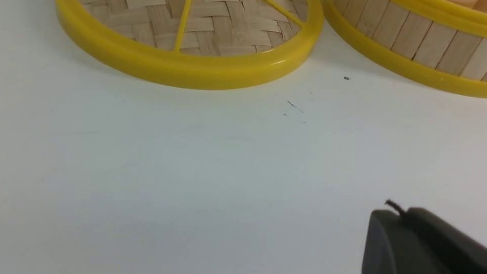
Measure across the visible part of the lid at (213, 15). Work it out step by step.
Real size ~ 21.1 cm
Edge pixels: (58, 15), (323, 15)
Size in pixels = 323 - 58 = 265 px
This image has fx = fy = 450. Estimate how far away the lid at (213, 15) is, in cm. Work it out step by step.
Distance = focal length * real size / size in pixels = 450 * 21.1 / 265 = 35.8 cm
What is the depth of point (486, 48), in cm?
33.6
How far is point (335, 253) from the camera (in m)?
0.239
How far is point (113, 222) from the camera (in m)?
0.232
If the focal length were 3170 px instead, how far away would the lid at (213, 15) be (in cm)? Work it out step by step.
Distance = focal length * real size / size in pixels = 3170 * 21.1 / 265 = 252.4 cm
